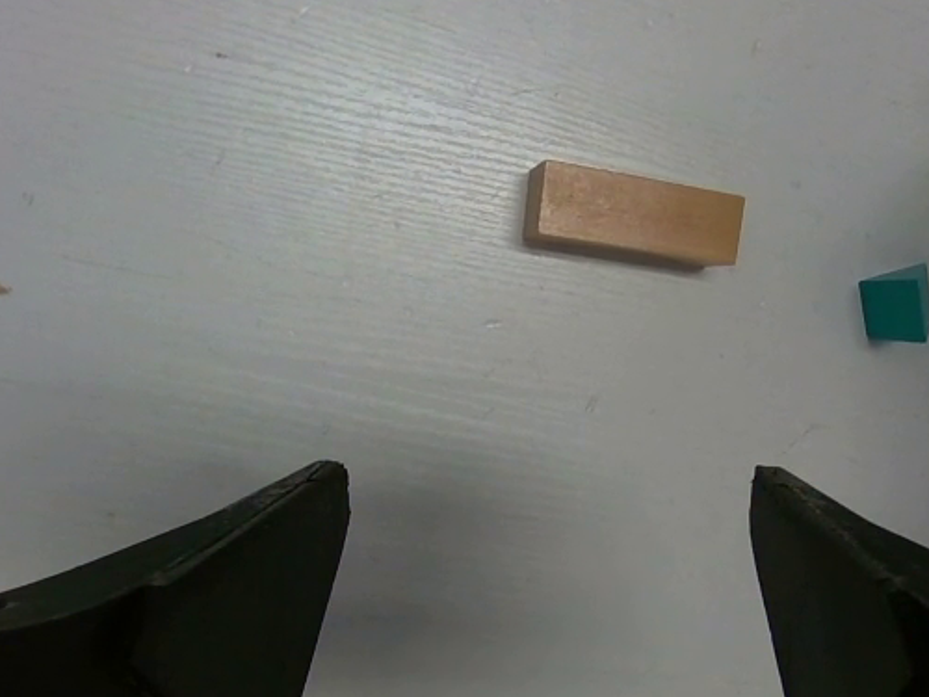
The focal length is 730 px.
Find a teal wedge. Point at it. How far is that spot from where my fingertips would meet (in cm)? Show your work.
Where the fingertips would meet: pixel (545, 481), depth ≈ 14.9 cm
Teal wedge: pixel (896, 303), depth ≈ 29.5 cm
Forward = object depth − fingertip depth = 29.5 − 14.9 = 14.6 cm
Right of the fingertips ≈ 13.7 cm
Down from the fingertips ≈ -5.5 cm
Straight-line distance = √(forward² + right² + down²) = √(14.6² + 13.7² + (-5.5)²) = 20.8 cm
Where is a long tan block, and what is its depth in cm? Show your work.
Location: (634, 216)
Opposite edges: (526, 201), (739, 233)
Apparent size = √((739 − 526)² + (233 − 201)²) = 215 px
Physical size ≈ 7.7 cm
Distance from the camera = focal length × physical size ÷ apparent size = 730 × 7.7 ÷ 215 = 26.1 cm
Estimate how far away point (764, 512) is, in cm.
13.6
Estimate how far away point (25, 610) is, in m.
0.074
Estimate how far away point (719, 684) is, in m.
0.317
